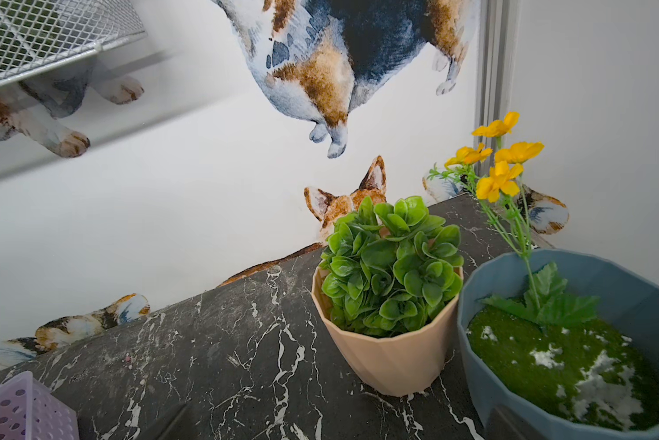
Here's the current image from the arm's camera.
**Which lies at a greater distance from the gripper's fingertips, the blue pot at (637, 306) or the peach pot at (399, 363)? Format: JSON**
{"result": "blue pot"}

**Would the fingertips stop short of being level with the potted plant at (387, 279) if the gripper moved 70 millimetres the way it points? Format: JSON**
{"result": true}

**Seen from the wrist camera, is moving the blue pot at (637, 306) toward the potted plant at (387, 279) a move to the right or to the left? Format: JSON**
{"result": "left"}

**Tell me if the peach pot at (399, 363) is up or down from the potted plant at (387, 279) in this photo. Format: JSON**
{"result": "down"}

